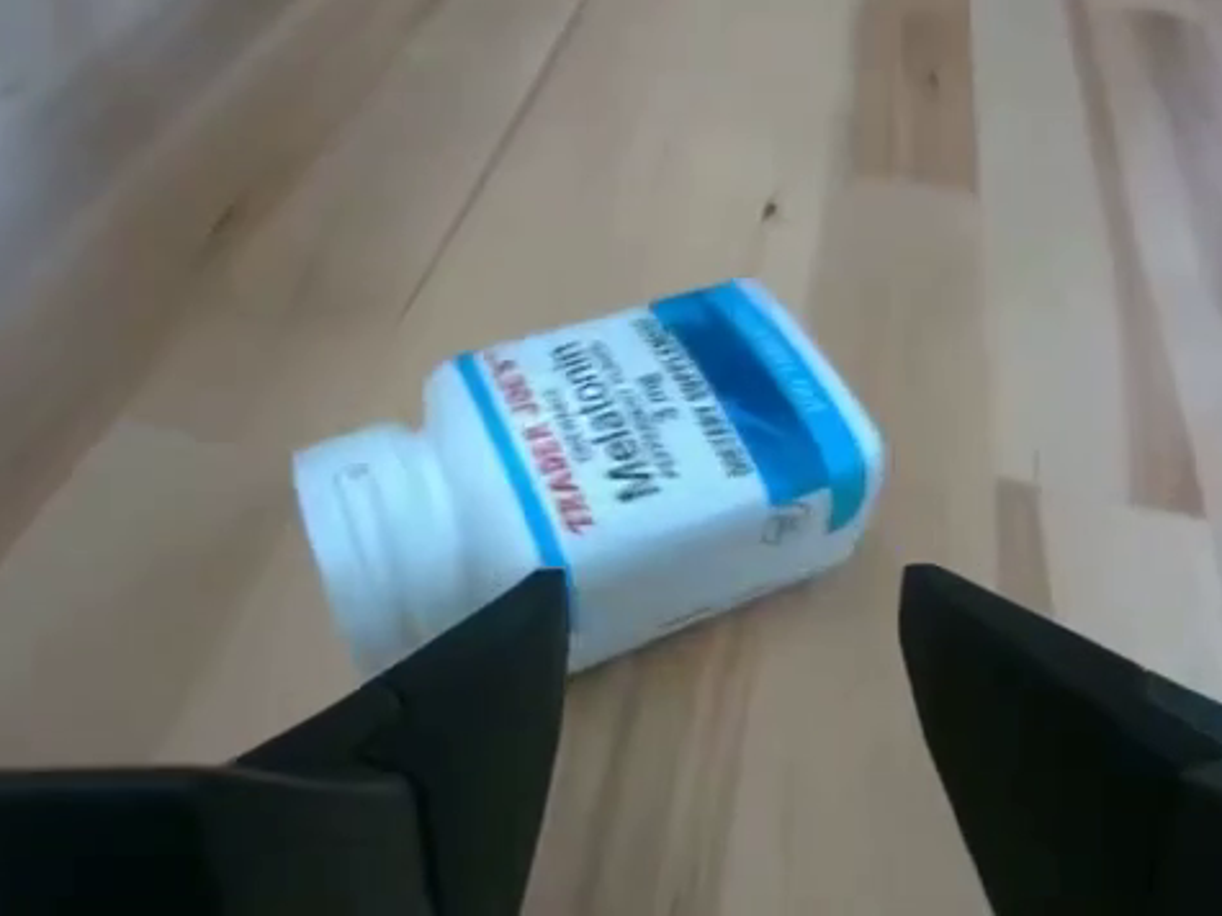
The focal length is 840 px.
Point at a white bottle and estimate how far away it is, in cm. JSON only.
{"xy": [644, 451], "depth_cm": 12.3}
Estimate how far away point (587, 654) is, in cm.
13.2
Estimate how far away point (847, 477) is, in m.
0.127
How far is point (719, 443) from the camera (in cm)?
12.4
